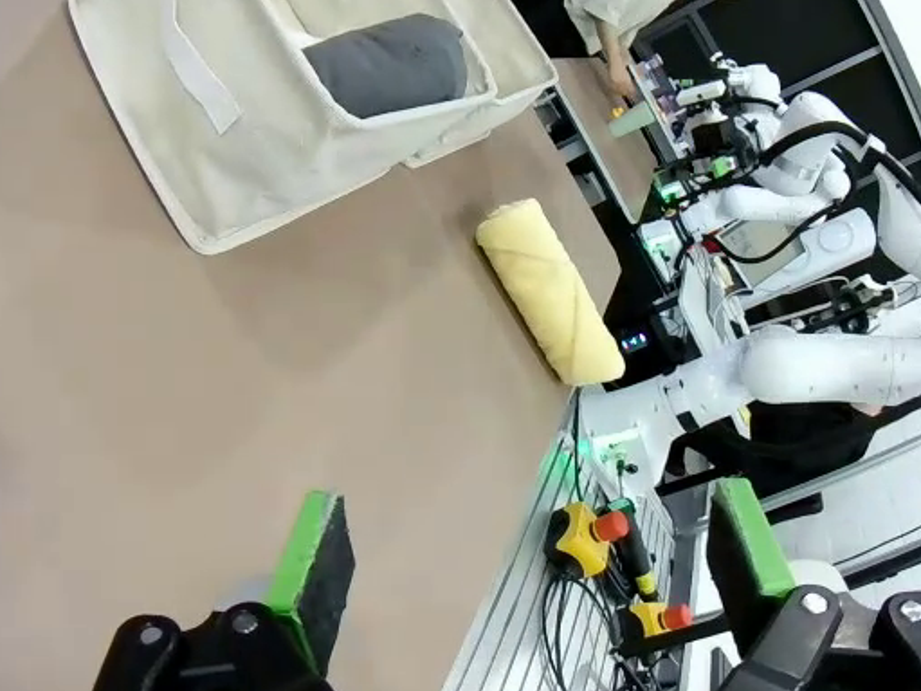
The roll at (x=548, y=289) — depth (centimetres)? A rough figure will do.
That's 70 cm.

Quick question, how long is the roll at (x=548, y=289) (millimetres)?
Maybe 221 mm.

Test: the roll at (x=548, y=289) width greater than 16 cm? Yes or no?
No.

